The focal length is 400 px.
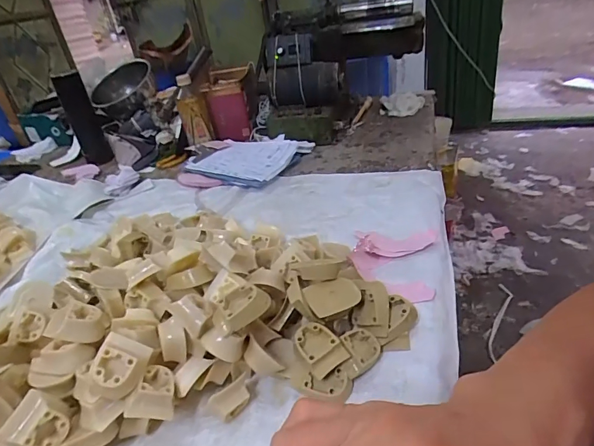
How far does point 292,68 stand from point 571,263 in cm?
125.8

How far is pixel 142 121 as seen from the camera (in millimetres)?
1045

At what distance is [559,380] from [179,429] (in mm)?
327

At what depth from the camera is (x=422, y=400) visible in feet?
1.24

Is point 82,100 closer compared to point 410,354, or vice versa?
point 410,354

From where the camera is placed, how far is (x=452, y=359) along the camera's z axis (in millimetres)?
414

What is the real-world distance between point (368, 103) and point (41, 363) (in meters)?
0.88

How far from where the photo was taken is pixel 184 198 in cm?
77.1

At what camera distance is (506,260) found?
4.975 ft

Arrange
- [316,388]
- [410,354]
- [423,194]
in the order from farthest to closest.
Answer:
1. [423,194]
2. [410,354]
3. [316,388]

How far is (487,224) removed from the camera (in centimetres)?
171.0

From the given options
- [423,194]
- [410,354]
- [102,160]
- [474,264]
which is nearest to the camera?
[410,354]

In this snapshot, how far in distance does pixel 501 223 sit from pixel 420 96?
3.137 ft

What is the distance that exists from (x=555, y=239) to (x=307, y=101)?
1223 mm

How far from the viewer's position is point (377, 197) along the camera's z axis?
26.38 inches

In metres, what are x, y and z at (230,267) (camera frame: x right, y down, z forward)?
(-0.071, 0.048, 0.432)

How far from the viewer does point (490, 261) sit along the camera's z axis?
4.983 feet

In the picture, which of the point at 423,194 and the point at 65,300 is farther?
the point at 423,194

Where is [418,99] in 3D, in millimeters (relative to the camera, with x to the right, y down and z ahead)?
(304, -308, 1005)

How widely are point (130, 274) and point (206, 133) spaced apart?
1.874 feet

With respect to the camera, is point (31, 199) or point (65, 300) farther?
point (31, 199)

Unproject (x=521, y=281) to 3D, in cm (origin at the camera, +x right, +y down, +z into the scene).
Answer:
(79.5, 20.6, 142.7)

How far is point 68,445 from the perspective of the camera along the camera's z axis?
33.6 cm
